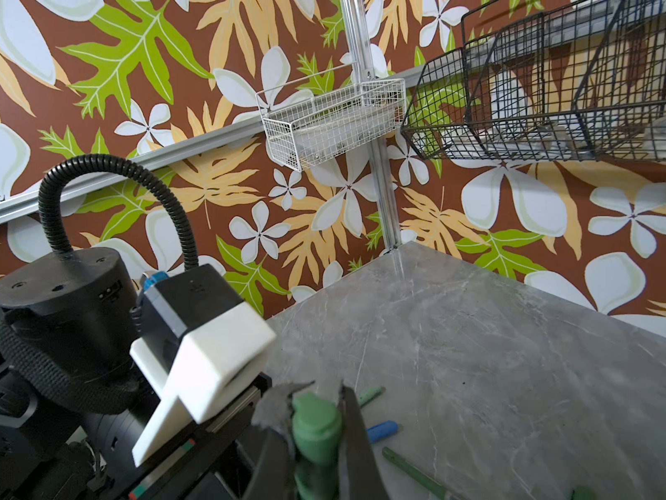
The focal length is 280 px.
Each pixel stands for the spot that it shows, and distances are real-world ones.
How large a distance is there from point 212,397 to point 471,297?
1.888 ft

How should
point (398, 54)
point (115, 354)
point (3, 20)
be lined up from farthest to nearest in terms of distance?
point (398, 54)
point (3, 20)
point (115, 354)

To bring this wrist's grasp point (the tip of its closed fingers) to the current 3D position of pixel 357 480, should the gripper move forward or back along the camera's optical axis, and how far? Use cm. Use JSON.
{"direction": "back", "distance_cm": 3.6}

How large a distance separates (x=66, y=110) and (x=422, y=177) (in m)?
0.716

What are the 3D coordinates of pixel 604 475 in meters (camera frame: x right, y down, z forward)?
(0.276, 0.216, 0.316)

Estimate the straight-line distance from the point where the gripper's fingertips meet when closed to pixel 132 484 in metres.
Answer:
0.093

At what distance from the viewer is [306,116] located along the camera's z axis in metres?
0.621

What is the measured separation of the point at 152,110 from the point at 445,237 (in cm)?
68.4

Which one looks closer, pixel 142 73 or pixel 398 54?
pixel 142 73

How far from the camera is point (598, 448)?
1.103ft

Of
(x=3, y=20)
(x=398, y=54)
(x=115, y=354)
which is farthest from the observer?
(x=398, y=54)

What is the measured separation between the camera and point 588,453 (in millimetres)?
334

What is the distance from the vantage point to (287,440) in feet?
0.231

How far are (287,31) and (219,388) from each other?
696 mm

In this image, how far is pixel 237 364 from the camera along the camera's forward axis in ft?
0.307

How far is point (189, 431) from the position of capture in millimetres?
136

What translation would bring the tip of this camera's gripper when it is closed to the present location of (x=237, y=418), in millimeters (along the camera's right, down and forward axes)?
(-42, 35, 53)

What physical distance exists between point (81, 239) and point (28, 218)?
8.2 centimetres

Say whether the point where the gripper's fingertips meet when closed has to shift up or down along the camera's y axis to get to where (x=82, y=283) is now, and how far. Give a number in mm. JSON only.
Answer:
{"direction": "up", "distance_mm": 34}

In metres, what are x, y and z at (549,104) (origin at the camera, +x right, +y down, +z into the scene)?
(0.292, -0.187, 0.413)

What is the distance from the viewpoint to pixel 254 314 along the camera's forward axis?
0.364ft

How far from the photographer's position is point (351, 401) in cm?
8.5

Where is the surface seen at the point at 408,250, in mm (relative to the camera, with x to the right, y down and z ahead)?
(199, 0, 787)

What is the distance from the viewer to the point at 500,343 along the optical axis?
1.559ft

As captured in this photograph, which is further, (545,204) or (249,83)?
(249,83)

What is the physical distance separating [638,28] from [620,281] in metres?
0.303

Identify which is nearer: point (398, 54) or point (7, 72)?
point (7, 72)
